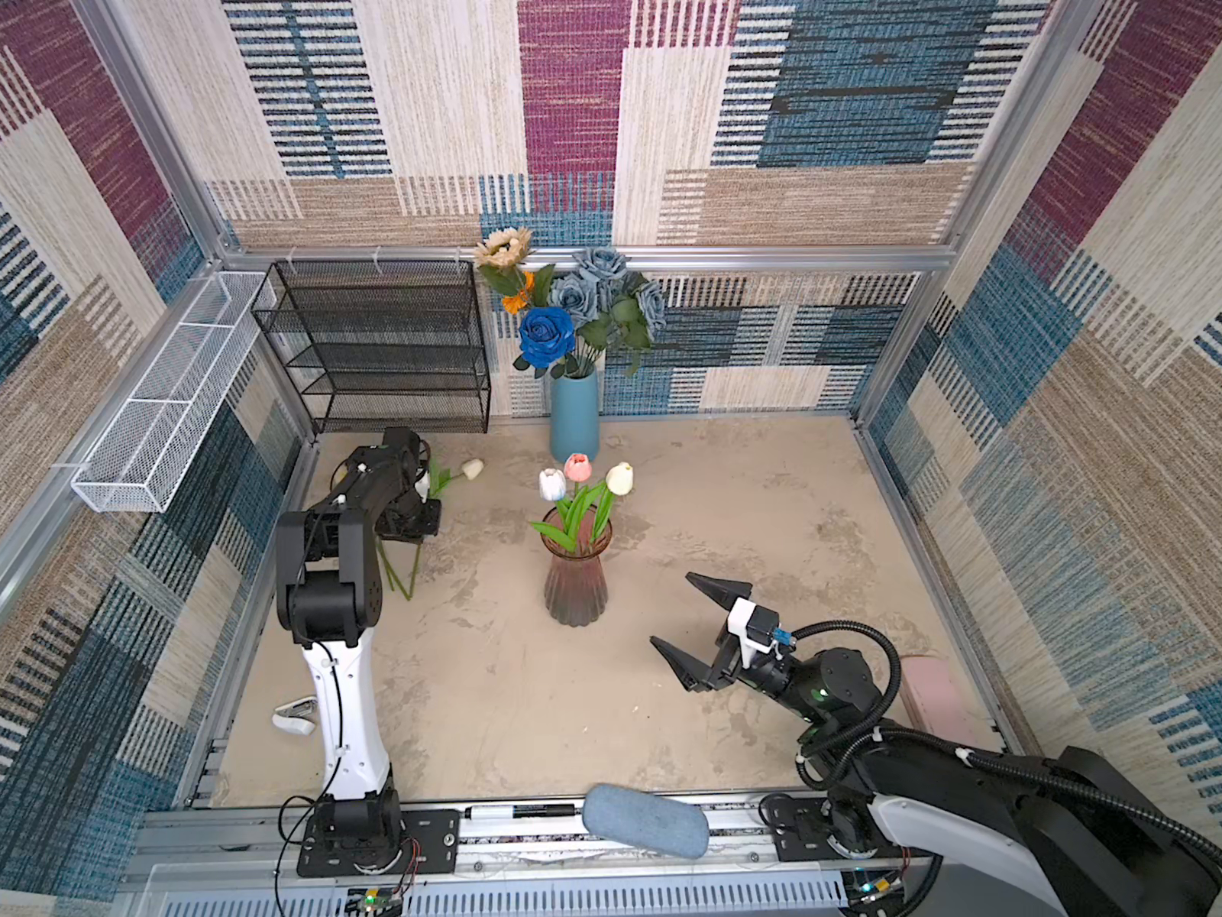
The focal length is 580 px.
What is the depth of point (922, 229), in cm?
97.3
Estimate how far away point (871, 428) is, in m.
1.28
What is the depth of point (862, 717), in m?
0.59
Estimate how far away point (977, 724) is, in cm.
85.2
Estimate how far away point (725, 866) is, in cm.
73.3
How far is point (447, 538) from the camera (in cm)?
104.9
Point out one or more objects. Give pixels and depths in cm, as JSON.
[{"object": "dark blue rose", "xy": [548, 334], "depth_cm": 71.7}, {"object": "cream sunflower", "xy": [502, 249], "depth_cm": 86.9}, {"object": "dark red glass vase", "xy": [576, 596], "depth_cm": 87.0}, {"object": "orange marigold flower", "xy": [513, 304], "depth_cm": 96.0}, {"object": "teal ceramic vase", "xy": [575, 412], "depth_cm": 106.8}, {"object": "pink rectangular pad", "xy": [936, 704], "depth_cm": 83.7}]
